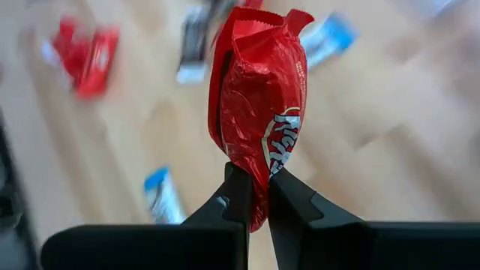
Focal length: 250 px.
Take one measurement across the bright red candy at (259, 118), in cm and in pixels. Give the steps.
True size ≈ 4.0 cm
Endpoints: (207, 114), (301, 123)
Size in the image = sqrt((301 - 207)^2 + (123 - 114)^2) = 94 px
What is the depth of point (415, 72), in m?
0.214
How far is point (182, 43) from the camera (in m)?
0.273
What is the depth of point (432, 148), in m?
0.201
